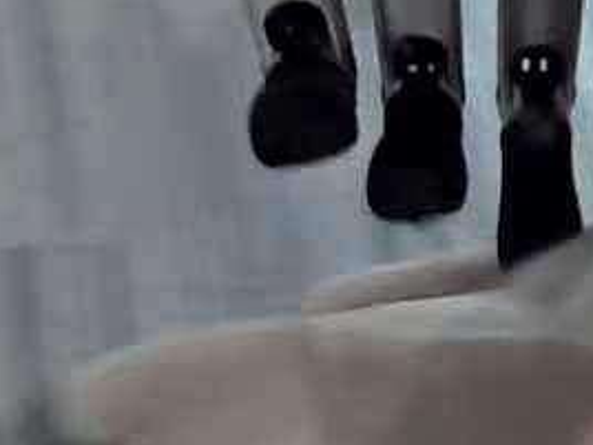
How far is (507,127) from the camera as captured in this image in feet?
0.41

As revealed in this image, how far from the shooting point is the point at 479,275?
12.9cm

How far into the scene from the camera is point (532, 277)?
0.12 metres

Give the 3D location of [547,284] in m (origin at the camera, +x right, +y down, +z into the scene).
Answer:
(0.045, 0.012, 0.115)

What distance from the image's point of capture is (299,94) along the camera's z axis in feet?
0.38

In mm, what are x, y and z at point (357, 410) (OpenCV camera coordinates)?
(11, 34, 124)

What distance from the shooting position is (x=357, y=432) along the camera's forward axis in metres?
0.12

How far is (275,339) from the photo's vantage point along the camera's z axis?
129 mm

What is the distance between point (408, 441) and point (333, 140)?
55mm

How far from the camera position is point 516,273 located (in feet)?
0.40

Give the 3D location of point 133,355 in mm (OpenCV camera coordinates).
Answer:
(-41, 35, 195)

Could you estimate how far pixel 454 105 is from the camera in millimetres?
153

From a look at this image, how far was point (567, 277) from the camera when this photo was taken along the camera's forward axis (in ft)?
0.37
